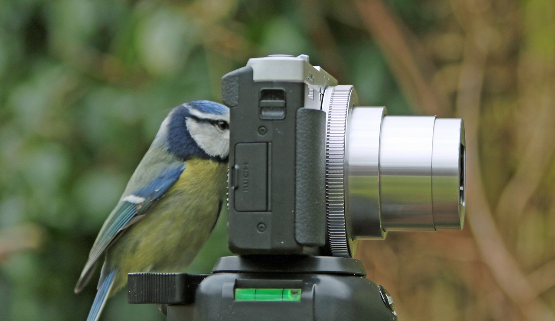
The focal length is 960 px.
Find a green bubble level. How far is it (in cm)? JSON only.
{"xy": [269, 295], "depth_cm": 30.4}
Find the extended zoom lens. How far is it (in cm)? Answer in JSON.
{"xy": [388, 172], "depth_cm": 31.9}
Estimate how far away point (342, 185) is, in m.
0.317
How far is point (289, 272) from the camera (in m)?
0.311
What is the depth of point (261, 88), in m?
0.304
